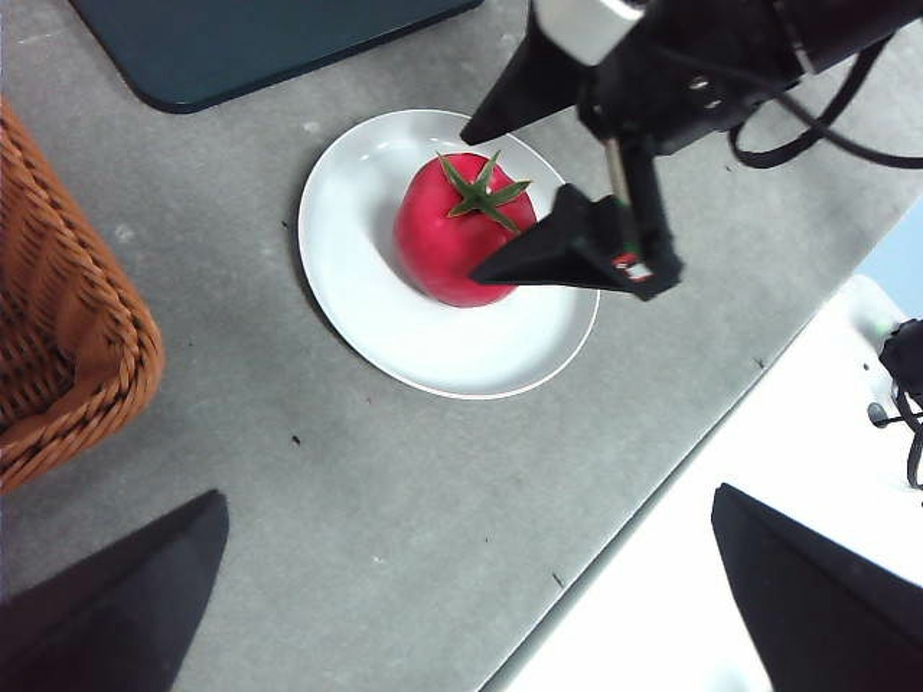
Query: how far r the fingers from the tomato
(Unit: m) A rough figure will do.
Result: 0.23 meters
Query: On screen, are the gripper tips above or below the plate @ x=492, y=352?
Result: Below
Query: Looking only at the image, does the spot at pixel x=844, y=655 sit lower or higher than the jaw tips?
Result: Lower
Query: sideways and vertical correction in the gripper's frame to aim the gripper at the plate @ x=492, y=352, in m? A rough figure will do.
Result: Right: 0.01 meters and down: 0.07 meters
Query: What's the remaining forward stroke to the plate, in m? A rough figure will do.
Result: 0.26 meters
